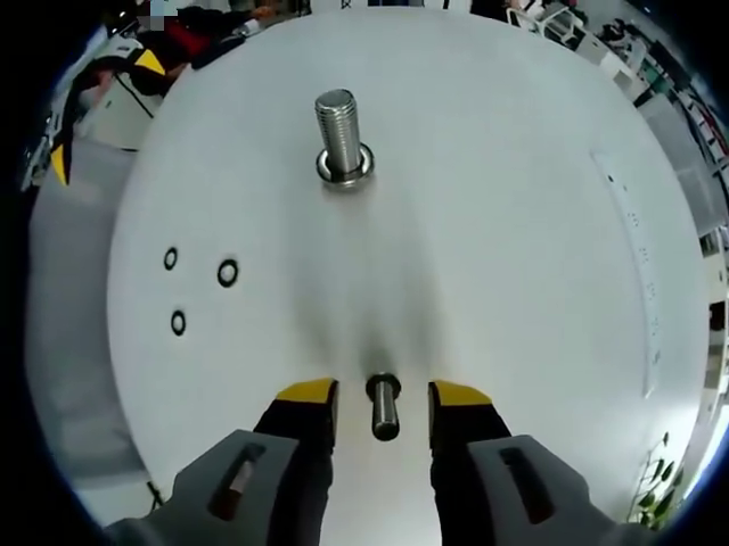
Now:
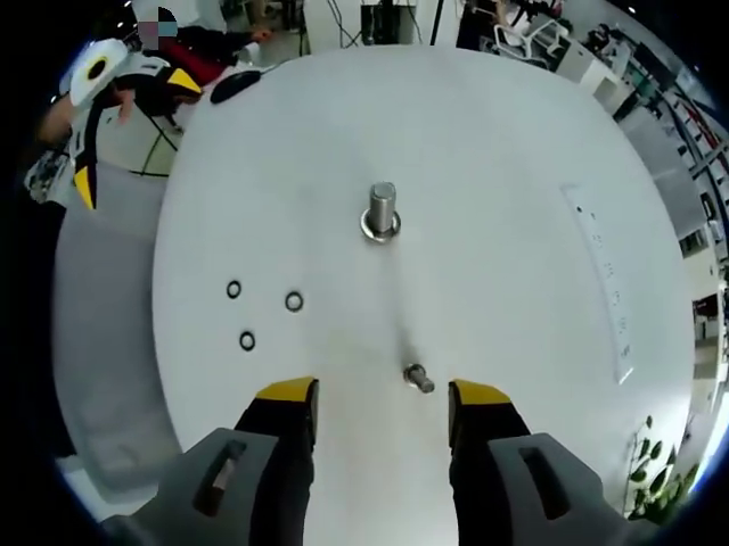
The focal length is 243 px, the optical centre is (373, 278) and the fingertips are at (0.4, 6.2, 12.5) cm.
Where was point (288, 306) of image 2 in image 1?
[221, 279]
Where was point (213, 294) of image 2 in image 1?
[153, 266]
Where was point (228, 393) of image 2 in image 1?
[162, 385]
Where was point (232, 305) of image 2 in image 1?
[168, 278]
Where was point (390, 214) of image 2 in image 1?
[353, 144]
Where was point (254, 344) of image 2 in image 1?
[184, 326]
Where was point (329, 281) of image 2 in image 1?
[274, 244]
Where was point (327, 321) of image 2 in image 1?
[268, 298]
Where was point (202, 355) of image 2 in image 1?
[140, 339]
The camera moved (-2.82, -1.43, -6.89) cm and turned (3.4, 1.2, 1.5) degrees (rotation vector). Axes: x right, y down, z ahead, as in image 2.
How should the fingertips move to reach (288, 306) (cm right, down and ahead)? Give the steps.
Same point in image 1: (221, 279)
Lens distortion: too large to triangulate
Depth by eye ≈ 20.8 cm
Right of the camera ≈ -7.6 cm
Down from the camera ≈ 2.6 cm
From the fingertips = (right, down, depth) − fingertips = (-7.6, 2.6, 20.8) − (0.4, 6.2, 12.5) = (-8.0, -3.6, 8.3) cm
If I closed now, would that point be between the fingertips? no
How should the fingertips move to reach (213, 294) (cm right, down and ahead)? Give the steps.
Same point in image 1: (153, 266)
Lens distortion: too large to triangulate
Depth by eye ≈ 21.0 cm
Right of the camera ≈ -16.4 cm
Down from the camera ≈ 1.6 cm
From the fingertips = (right, down, depth) − fingertips = (-16.4, 1.6, 21.0) − (0.4, 6.2, 12.5) = (-16.8, -4.6, 8.5) cm
If I closed now, would that point be between the fingertips? no
